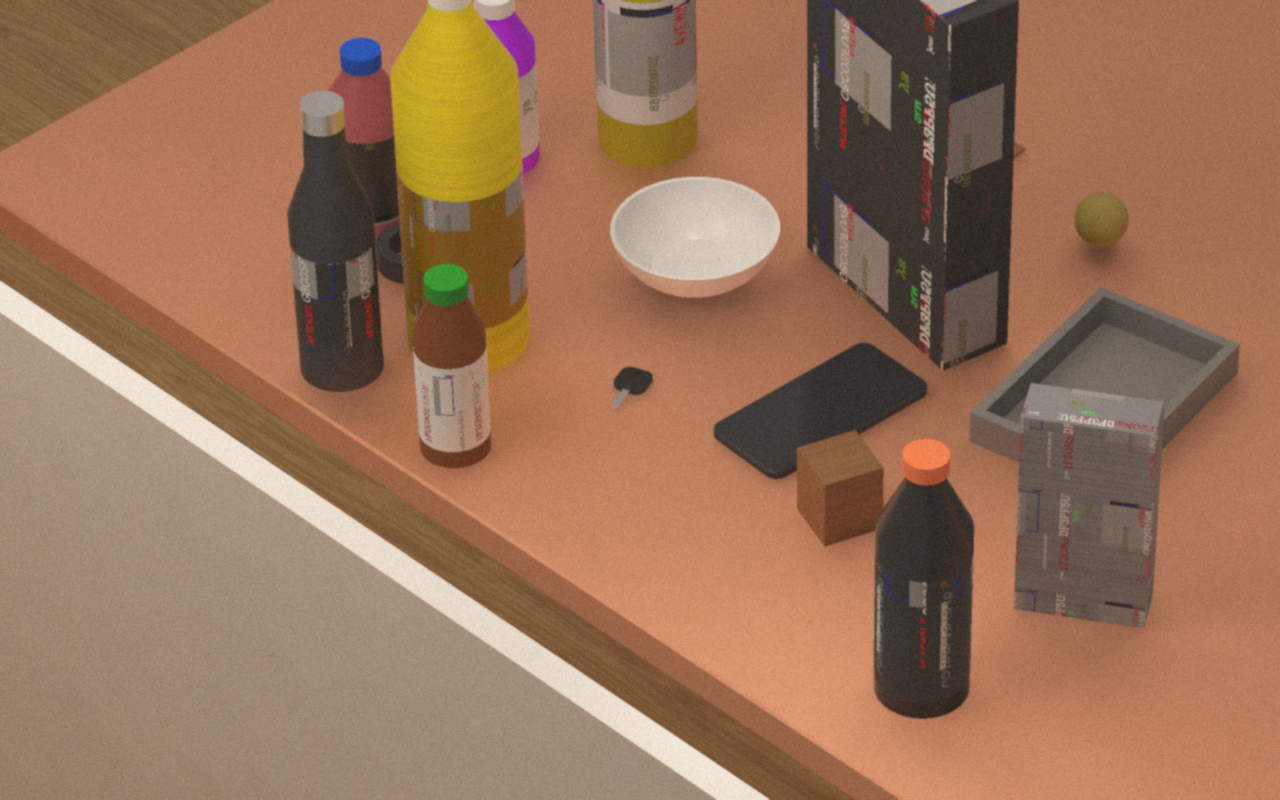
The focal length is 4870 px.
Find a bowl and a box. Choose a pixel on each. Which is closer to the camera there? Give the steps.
Bowl: pixel (695, 235), depth ≈ 358.1 cm
Box: pixel (1088, 504), depth ≈ 319.1 cm
Compare the depths: 319.1 < 358.1
Closer: box
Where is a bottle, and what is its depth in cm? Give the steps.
Position in the image: (923, 590)
Opposite edges: (874, 578), (972, 579)
Apparent size = √((972 - 874)² + (579 - 578)²) = 98 px
True size ≈ 6.3 cm
Depth = focal length × true size / apparent size = 4870 × 6.3 / 98 = 313.1 cm
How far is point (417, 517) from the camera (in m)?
4.586
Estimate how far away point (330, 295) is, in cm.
340.3
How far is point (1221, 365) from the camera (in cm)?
342.3
